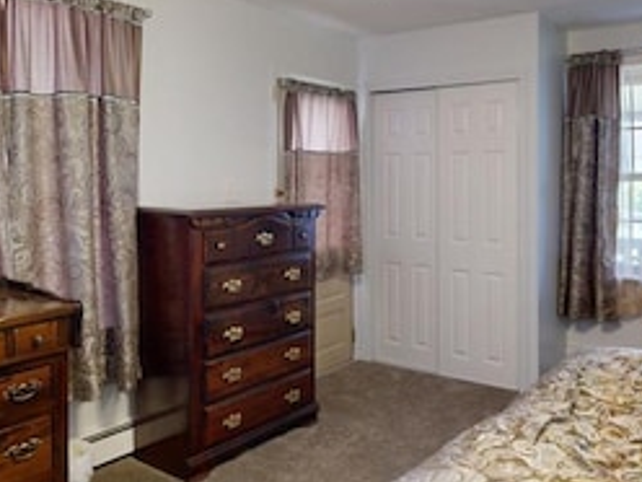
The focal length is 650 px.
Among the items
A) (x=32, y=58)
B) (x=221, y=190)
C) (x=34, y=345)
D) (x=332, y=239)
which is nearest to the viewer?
(x=34, y=345)

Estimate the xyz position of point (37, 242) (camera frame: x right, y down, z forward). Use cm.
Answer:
(-115, 1, 284)

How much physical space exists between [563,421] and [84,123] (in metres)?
2.33

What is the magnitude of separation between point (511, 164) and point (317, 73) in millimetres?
1425

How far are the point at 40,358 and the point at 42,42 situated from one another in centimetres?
135

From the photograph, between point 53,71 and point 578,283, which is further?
point 578,283

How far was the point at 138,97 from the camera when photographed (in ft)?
10.7

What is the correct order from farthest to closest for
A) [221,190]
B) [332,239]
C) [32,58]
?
1. [332,239]
2. [221,190]
3. [32,58]

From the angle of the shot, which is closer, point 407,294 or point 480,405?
point 480,405

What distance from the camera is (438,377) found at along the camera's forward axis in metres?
4.43

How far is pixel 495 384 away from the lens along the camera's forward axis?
4.17 meters

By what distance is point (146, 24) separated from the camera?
10.9 ft

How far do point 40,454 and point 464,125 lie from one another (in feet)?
10.2

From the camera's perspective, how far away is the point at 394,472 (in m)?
2.98

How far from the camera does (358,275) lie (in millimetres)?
4826

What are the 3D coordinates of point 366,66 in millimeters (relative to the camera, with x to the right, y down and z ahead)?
(354, -1265, 4736)

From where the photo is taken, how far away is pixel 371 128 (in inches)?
187

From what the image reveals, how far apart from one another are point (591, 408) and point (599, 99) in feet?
9.06

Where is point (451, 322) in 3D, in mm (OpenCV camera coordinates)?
(918, 561, 4407)

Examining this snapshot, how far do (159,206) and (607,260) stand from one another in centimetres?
274

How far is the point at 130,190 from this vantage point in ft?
10.4

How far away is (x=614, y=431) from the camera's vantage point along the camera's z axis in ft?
5.46

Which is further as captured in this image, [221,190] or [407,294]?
[407,294]
